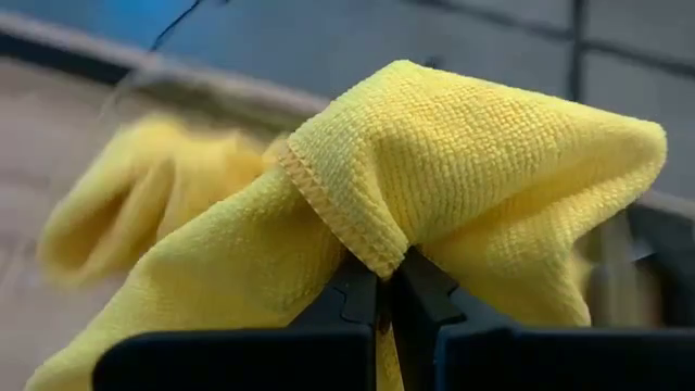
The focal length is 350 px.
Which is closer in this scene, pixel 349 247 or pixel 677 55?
pixel 349 247

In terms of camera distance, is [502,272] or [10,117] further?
[10,117]

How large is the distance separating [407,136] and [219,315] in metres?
0.075

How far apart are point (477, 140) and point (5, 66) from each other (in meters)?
0.392

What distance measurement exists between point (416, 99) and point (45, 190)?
0.961 ft

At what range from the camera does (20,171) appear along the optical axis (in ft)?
0.857

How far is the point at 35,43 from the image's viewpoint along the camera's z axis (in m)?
0.295

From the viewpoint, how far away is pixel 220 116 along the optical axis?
11.31 inches

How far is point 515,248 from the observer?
9.6cm

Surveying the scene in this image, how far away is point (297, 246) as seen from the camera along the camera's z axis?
0.323 ft

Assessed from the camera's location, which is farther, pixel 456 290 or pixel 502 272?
pixel 502 272

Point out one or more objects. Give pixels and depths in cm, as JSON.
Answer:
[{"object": "yellow towel", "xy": [436, 163], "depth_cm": 9.0}]

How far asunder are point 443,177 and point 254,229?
52 millimetres

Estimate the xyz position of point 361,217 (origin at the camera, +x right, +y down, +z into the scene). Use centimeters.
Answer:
(0.2, 0.5, 8.6)

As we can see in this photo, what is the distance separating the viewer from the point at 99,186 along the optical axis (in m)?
0.167

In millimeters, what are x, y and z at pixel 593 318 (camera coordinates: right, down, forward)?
(165, 84, 241)

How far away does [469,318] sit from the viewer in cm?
6.2

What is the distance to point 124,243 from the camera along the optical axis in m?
0.171
